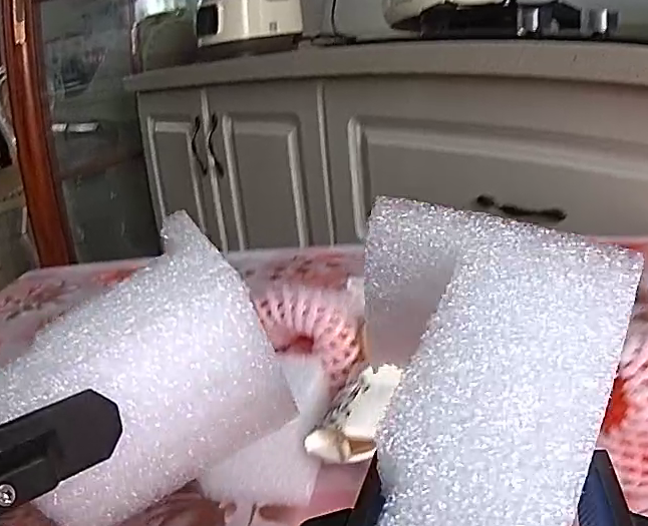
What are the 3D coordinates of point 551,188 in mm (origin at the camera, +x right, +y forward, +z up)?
(270, 708, 93)

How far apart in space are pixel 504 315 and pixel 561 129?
63.2cm

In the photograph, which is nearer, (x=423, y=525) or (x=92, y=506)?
(x=423, y=525)

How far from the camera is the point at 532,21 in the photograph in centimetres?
74.9

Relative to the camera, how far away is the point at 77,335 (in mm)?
165

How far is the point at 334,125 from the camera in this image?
3.213ft

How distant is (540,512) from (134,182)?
1.890 metres

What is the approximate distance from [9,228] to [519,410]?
10.201ft

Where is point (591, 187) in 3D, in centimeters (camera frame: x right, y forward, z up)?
(30.5, 66.5, 9.2)

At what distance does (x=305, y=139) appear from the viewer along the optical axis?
104.9 centimetres

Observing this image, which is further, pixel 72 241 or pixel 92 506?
pixel 72 241

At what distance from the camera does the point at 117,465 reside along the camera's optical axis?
158 mm

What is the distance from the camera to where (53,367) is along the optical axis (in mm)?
161

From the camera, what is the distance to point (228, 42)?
151.8 cm

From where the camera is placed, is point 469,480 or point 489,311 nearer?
point 469,480

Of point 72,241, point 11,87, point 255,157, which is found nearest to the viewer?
point 255,157

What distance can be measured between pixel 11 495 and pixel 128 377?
0.047 meters

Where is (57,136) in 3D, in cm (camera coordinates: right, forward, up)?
(-77.3, 162.5, 36.0)

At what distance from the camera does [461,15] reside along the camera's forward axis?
0.961m

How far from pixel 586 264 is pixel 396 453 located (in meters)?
0.053

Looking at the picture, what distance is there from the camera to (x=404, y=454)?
0.324 ft

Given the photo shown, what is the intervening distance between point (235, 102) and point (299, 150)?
21.2 cm

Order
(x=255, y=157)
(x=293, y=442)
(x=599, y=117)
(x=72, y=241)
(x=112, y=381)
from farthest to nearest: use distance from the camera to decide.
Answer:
(x=72, y=241) → (x=255, y=157) → (x=599, y=117) → (x=293, y=442) → (x=112, y=381)
